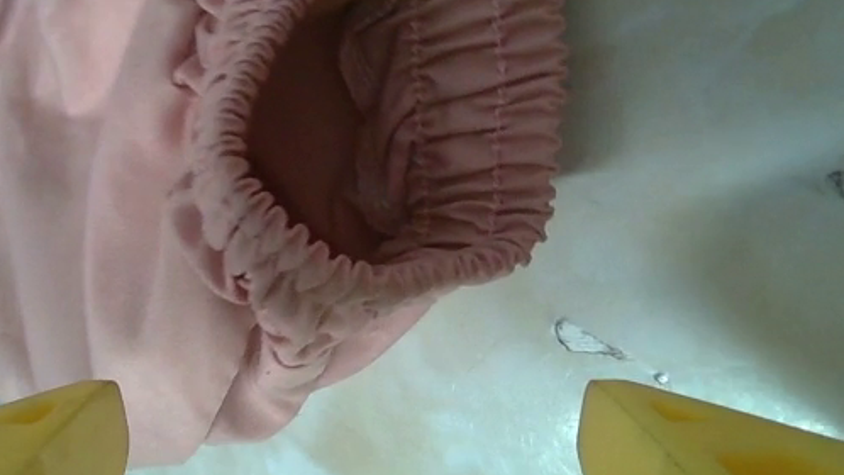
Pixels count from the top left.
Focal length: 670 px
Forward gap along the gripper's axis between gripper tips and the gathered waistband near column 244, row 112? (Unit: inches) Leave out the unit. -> 1.1
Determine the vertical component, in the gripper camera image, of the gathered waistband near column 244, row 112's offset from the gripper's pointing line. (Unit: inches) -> 1.3 up
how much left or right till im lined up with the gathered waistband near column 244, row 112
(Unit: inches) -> 0.7 to the left
